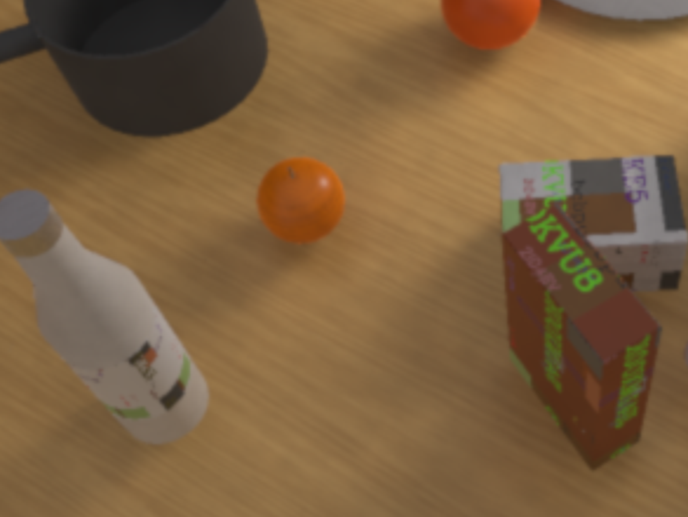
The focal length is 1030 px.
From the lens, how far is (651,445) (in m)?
0.66

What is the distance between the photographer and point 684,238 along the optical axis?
25.91 inches

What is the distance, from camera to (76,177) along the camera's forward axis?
85.4 centimetres

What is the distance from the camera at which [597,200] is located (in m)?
0.69

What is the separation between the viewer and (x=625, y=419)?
23.94 inches

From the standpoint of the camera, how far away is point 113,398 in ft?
2.16

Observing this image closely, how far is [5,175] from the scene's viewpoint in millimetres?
867
